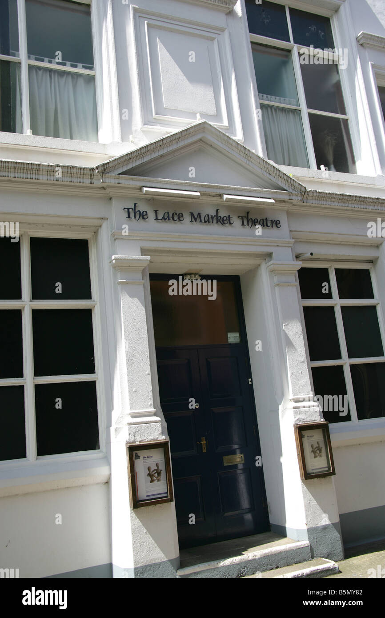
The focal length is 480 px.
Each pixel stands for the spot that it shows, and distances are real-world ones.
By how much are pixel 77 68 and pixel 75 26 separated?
60 cm

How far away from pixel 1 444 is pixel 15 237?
2.16m

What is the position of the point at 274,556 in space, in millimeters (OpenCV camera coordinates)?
(857, 2590, 5000)

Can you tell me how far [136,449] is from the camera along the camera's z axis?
4656 millimetres

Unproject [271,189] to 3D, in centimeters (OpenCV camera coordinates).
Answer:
(102, -155, 620)

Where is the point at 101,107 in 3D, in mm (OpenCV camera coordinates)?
(-1134, -2504, 5941)

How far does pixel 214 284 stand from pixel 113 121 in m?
2.39

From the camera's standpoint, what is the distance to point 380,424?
21.0 ft

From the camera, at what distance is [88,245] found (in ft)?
18.1

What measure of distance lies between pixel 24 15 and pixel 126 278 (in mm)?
3553

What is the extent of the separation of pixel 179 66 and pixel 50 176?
2604 millimetres

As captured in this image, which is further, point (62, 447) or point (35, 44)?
point (35, 44)

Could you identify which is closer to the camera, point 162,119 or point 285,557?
point 285,557

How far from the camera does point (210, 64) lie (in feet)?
21.8

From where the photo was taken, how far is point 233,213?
5980 millimetres

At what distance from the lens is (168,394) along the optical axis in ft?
18.9

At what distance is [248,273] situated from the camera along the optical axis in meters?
6.39

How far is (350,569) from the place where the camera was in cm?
507

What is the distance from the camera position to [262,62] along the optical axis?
736cm

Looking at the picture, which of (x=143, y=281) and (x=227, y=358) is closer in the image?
(x=143, y=281)
